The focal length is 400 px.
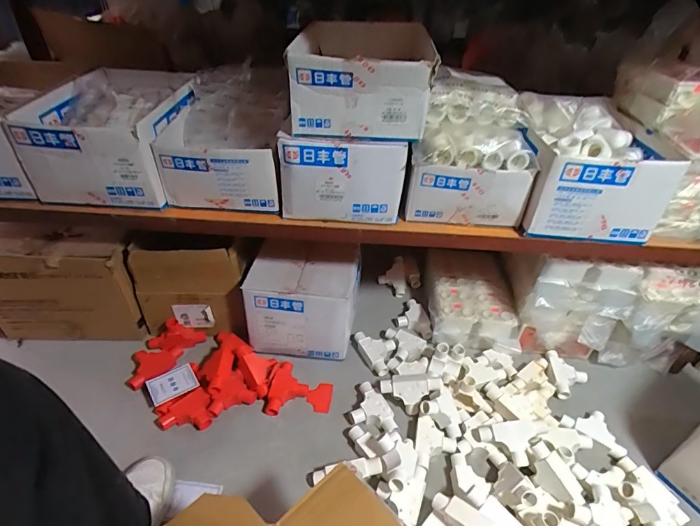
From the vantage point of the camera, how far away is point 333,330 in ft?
2.55

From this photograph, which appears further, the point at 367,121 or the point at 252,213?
the point at 252,213

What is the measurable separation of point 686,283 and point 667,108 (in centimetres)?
30.2

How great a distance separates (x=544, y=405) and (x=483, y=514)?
275 mm

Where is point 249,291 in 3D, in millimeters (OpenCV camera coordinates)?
(-183, 52, 735)

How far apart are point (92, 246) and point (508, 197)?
2.380 feet

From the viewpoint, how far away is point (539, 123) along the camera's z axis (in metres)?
0.74

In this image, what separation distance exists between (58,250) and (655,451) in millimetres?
1096

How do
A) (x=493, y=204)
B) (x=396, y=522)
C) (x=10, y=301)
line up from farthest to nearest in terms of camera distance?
(x=10, y=301)
(x=493, y=204)
(x=396, y=522)

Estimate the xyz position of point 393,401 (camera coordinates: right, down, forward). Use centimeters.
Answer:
(8.5, 26.6, 76.5)

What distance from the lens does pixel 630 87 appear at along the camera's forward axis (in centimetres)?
71.5

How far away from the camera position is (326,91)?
0.55 meters

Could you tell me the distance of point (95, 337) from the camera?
0.82 metres

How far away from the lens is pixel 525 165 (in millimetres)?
612

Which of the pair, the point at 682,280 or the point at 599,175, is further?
the point at 682,280

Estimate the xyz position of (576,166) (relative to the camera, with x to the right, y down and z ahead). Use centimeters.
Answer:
(32.7, -13.8, 57.8)

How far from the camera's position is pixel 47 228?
0.71 metres

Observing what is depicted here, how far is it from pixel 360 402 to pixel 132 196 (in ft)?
1.72

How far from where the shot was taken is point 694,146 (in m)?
0.59

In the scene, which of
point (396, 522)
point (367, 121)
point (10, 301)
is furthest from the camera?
point (10, 301)

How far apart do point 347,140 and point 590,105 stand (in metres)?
0.45

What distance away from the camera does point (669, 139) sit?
2.067ft

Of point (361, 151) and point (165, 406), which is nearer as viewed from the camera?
point (361, 151)
